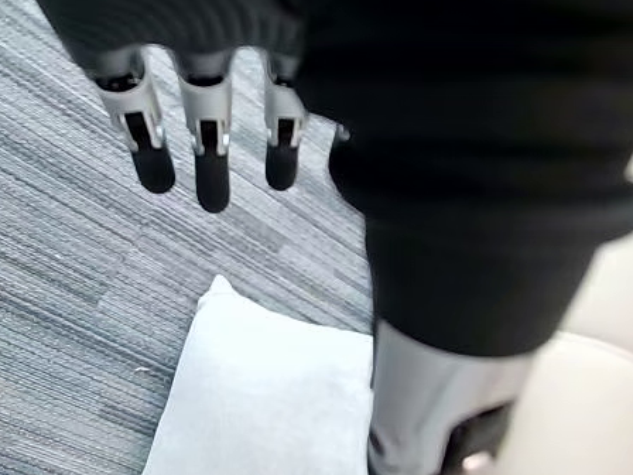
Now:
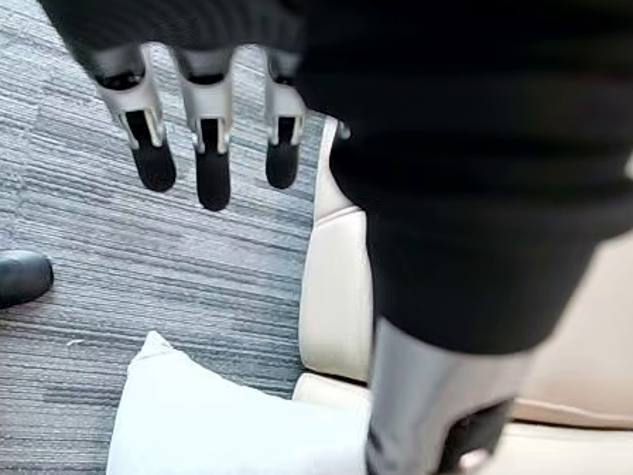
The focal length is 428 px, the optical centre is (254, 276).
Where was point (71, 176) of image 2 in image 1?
[185, 224]
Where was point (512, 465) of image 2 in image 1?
out of view
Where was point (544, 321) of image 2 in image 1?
on the gripper
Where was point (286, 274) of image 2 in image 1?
hidden
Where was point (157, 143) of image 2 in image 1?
on the gripper
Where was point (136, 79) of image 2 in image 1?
on the gripper
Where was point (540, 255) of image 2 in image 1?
on the gripper
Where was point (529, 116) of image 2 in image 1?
on the gripper
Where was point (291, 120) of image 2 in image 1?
on the gripper
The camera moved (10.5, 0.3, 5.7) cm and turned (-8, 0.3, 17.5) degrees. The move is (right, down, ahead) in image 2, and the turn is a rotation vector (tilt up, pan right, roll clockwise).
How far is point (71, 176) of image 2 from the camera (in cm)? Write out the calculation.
Same point in image 1: (185, 224)
Lens distortion: small
Without the rotation = (185, 224) rotated by (8, -0.3, -17.5) degrees = (159, 187)
Disparity in x = 159 - 71 = 88 px
Pixels from centre = 159 - 254 = -95 px
Depth = (focal length · move right - pixels from centre · move ahead) / disparity = (428 · 10.5 - (-95) · 5.7) / 88 = (4494 - (-541.5)) / 88 = 5035.5 / 88 = 57.2 cm
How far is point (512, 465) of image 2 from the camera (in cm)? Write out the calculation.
Same point in image 1: out of view, so can't triangulate
Depth by eye ≈ 32.0 cm
